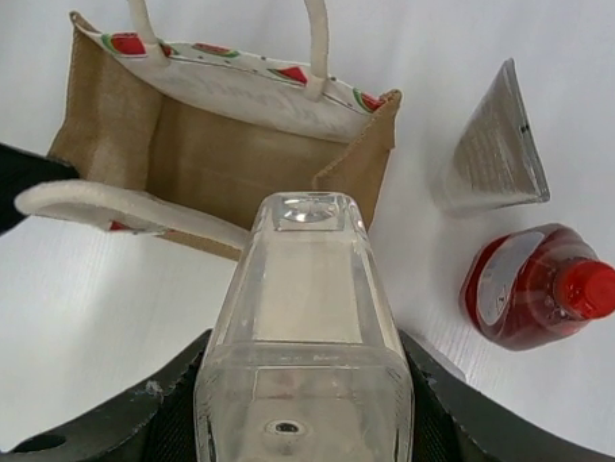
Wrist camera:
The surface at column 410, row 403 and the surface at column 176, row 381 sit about 0.045 m from each other.
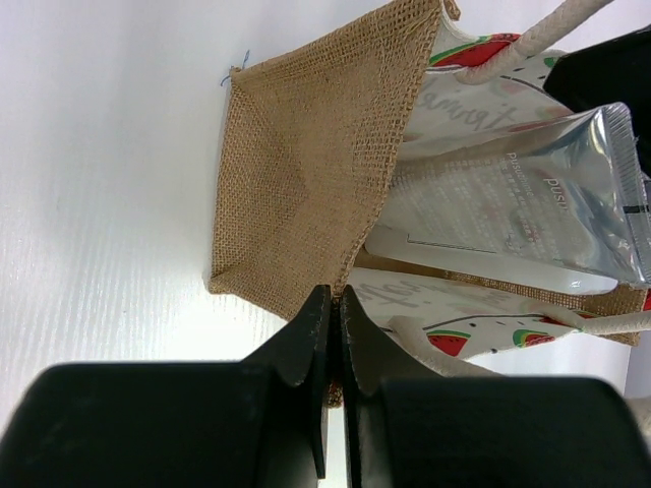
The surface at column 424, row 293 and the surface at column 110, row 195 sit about 0.181 m from each other.
